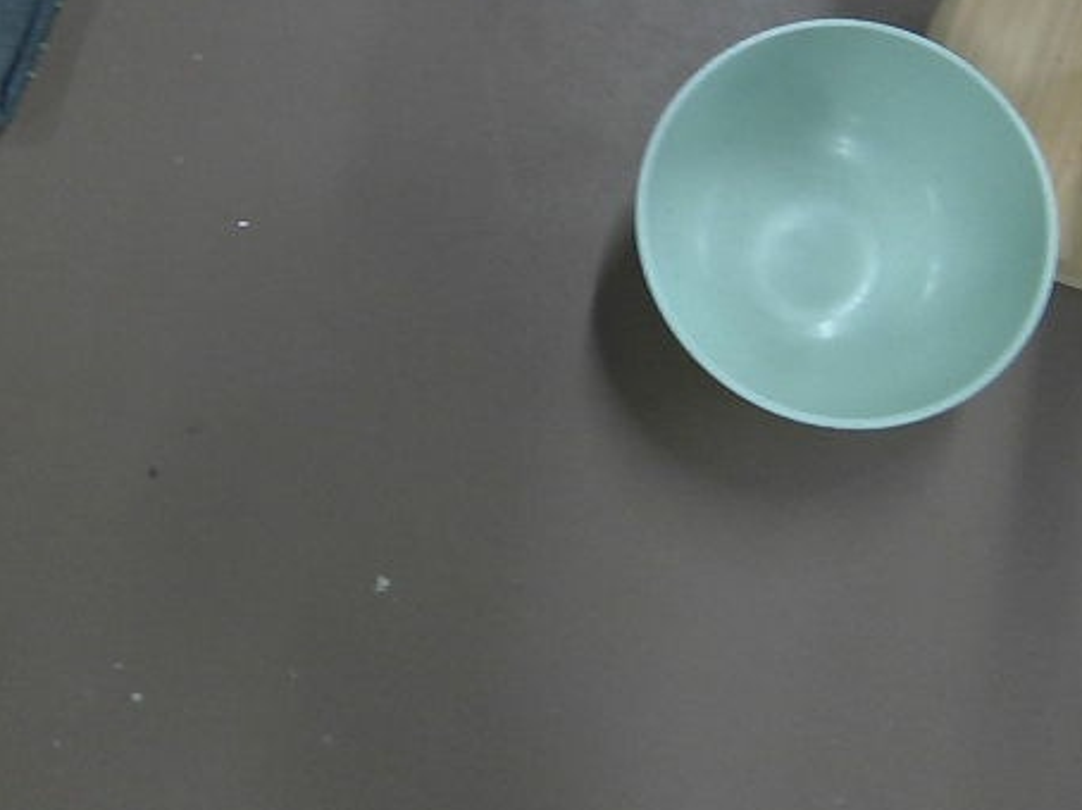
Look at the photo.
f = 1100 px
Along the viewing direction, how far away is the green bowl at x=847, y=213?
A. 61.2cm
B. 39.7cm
B.

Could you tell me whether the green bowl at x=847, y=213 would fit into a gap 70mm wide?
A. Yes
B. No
B.

